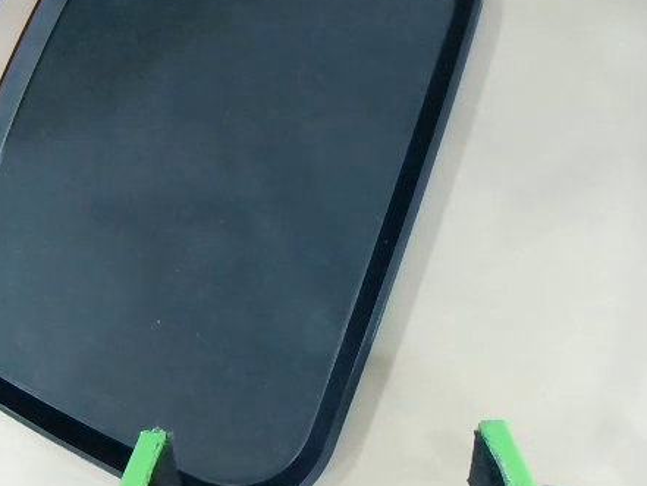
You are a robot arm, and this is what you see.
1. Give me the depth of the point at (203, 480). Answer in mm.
249 millimetres or so.
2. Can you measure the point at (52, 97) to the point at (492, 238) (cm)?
Roughly 26.7 centimetres in a straight line.
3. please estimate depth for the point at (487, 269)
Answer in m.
It's roughly 0.248 metres from the lens.
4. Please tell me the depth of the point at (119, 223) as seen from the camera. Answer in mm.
Roughly 273 millimetres.
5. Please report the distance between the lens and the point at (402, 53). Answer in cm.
Somewhere near 26.4 centimetres.
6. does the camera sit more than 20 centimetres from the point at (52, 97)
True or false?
True
